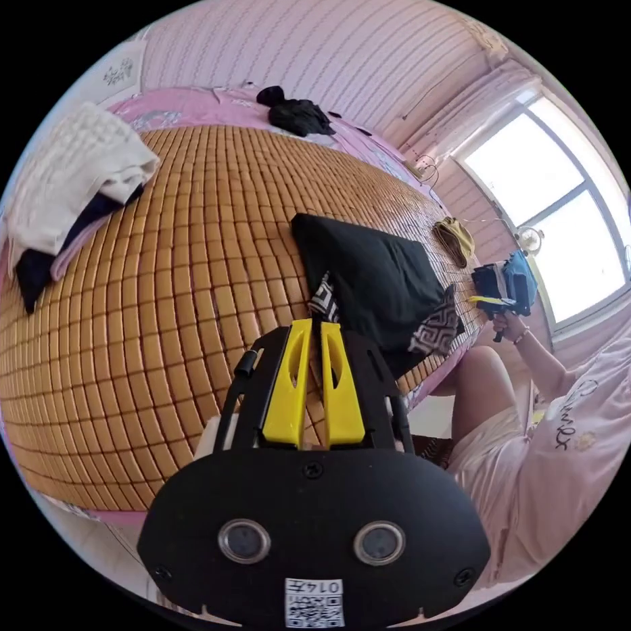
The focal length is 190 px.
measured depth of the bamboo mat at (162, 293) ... 7.3 inches
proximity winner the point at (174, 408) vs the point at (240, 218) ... The point at (174, 408)
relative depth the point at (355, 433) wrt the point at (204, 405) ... -4.3 inches
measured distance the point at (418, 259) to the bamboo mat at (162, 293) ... 22.1 inches
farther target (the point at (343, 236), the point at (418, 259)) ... The point at (418, 259)
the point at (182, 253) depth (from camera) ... 8.3 inches
